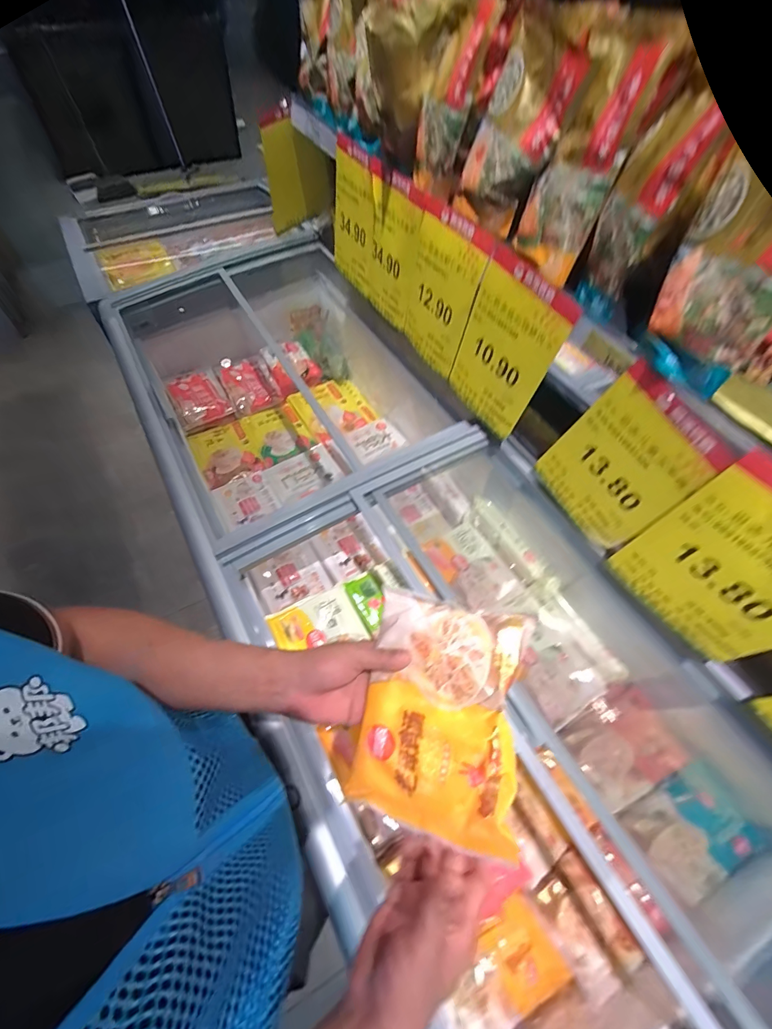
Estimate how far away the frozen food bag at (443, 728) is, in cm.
38.1
